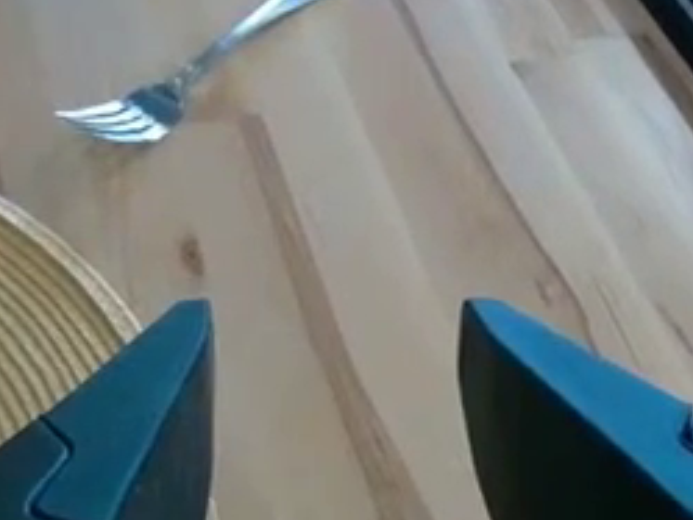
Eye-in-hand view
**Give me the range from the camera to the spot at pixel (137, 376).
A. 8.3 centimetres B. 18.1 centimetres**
A

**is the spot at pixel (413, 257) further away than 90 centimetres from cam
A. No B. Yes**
A

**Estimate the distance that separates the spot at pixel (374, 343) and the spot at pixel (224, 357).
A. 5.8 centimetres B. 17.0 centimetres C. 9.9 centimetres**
A

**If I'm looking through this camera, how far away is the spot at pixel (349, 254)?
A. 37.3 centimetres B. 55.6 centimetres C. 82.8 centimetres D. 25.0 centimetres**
A

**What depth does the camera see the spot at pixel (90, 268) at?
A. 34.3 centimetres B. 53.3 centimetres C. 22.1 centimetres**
A

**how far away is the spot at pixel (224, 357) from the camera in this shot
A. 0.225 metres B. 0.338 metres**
B

